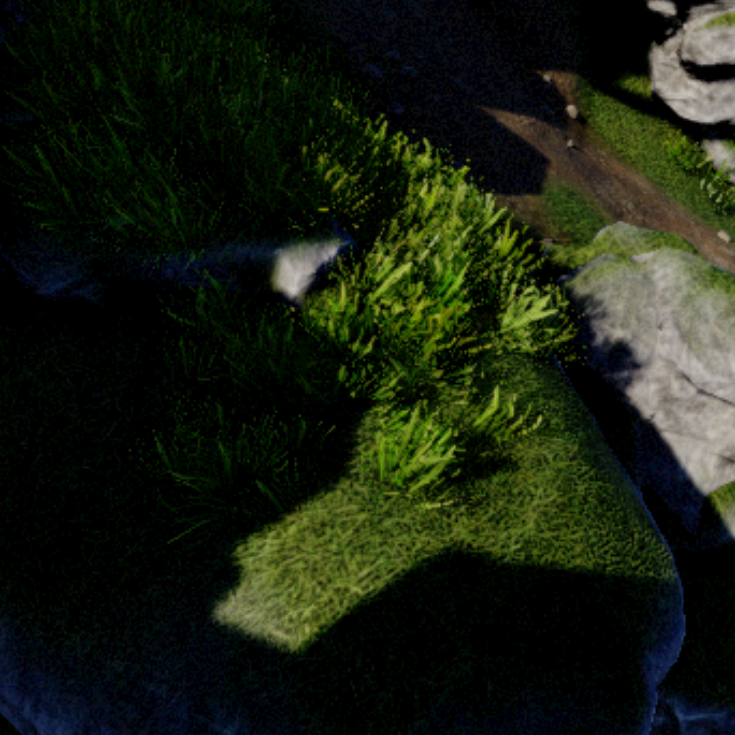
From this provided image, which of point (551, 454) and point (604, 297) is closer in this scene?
point (551, 454)

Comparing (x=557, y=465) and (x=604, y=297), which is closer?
(x=557, y=465)

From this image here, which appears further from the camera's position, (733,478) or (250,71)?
(733,478)

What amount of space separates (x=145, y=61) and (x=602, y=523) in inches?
230

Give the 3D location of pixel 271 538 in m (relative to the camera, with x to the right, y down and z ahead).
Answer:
(-0.60, 1.11, 4.87)

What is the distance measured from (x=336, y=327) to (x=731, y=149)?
12746 millimetres

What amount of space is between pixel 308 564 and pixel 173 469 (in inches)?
48.2

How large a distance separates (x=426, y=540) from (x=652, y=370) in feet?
14.9

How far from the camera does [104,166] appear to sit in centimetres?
635

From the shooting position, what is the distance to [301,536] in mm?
4891

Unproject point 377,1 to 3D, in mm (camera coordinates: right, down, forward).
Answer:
(185, -6347, 11332)

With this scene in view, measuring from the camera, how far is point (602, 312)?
8.29 meters

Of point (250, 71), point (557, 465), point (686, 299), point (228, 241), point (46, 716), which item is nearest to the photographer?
point (46, 716)

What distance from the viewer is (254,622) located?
4.61 metres

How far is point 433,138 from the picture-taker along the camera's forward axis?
9.78 meters

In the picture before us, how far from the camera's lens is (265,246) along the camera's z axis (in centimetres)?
591

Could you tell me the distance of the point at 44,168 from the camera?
232 inches

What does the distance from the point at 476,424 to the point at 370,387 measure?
927 millimetres

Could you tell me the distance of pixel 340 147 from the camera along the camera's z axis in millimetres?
6726

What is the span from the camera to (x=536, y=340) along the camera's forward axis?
21.4 feet

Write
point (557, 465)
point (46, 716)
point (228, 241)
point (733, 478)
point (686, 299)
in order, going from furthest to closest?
point (733, 478), point (686, 299), point (228, 241), point (557, 465), point (46, 716)

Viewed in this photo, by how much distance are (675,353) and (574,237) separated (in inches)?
124

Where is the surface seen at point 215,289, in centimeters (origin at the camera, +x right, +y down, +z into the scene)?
(-118, -66, 571)
